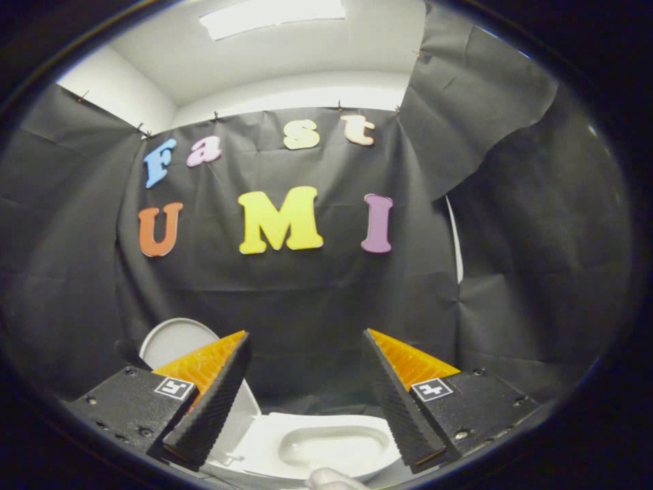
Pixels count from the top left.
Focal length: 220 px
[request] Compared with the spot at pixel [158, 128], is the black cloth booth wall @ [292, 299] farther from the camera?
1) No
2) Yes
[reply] 1) No
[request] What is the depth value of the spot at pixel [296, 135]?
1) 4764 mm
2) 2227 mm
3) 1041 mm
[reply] 3) 1041 mm
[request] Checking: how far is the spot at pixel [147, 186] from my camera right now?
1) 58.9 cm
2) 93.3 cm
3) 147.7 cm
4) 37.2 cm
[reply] 2) 93.3 cm
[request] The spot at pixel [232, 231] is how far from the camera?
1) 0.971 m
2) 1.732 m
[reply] 1) 0.971 m
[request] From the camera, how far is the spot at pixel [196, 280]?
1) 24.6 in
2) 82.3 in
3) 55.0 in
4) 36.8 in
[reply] 4) 36.8 in
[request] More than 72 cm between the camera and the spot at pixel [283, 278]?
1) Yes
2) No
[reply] 1) Yes
